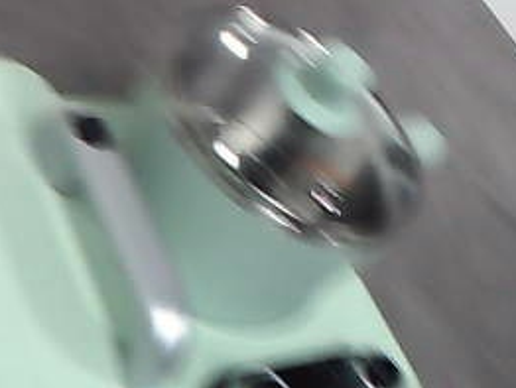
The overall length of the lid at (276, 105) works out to 15.1 cm.
